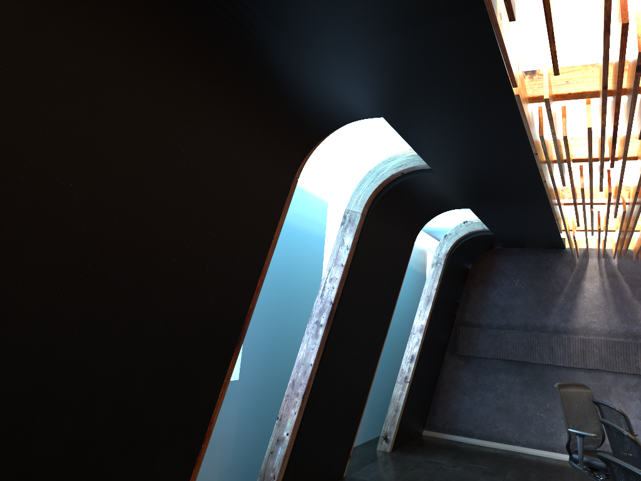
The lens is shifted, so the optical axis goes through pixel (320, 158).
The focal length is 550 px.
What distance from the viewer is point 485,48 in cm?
273

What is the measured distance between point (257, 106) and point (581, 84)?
1920 mm

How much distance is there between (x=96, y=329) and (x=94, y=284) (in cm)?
24

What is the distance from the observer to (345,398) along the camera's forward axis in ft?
18.5

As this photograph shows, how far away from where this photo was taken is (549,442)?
814 cm

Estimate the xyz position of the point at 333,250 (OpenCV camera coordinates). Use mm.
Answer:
(126, 859, 5122)

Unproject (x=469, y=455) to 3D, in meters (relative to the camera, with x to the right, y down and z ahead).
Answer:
(2.10, 4.18, 7.72)

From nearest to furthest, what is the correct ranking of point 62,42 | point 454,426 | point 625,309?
1. point 62,42
2. point 625,309
3. point 454,426

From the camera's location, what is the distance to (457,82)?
123 inches

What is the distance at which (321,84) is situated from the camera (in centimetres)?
329

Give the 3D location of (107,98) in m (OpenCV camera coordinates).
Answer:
(-0.95, -0.26, 2.45)

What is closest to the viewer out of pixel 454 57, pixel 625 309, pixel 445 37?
pixel 445 37

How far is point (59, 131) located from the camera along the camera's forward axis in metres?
2.28

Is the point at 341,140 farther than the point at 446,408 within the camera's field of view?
No

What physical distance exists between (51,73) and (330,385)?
13.6 ft

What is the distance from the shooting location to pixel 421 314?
7.86 meters

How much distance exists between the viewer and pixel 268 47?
2.87 metres

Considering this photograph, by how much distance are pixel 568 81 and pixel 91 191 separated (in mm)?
2713

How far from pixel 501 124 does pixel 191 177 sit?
2.07 metres

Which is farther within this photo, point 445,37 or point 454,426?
point 454,426

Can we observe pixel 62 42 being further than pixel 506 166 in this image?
No

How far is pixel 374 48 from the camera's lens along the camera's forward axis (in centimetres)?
283

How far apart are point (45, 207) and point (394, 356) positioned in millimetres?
8056
